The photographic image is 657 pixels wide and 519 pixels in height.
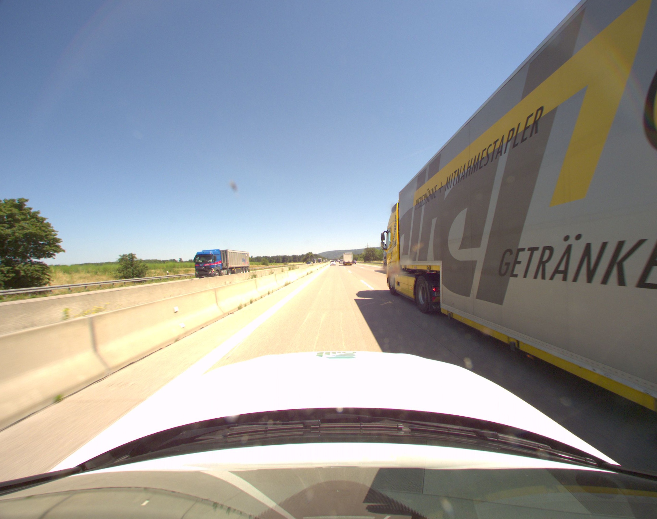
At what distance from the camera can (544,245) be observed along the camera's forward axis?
2.91 metres

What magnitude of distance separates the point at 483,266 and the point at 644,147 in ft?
7.75

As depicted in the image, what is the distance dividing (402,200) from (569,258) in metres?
6.68

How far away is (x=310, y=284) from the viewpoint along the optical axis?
1599 centimetres

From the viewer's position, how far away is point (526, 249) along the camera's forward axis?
317cm

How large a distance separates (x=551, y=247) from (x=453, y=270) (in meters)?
2.40

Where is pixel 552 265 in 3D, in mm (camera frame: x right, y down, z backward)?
(2516, 88, -2819)

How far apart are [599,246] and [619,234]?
0.20 m

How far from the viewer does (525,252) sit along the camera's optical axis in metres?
3.21

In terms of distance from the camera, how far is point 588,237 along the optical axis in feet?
7.92

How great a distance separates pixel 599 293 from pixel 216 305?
24.3 feet

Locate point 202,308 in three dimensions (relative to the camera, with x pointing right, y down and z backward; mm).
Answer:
(-3290, 1248, -6214)

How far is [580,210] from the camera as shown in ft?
8.16

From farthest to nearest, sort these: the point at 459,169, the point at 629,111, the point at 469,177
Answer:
the point at 459,169 → the point at 469,177 → the point at 629,111

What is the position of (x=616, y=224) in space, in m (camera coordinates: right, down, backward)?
(2.50, -0.29, -2.17)

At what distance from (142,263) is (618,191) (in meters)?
45.3

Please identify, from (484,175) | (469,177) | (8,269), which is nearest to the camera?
(484,175)

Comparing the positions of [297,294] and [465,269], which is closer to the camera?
[465,269]

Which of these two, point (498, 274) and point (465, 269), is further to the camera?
point (465, 269)

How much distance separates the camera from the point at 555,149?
2742 mm

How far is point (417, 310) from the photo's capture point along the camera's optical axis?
7195mm

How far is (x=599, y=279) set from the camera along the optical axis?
2318 millimetres

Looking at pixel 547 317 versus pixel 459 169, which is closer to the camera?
pixel 547 317
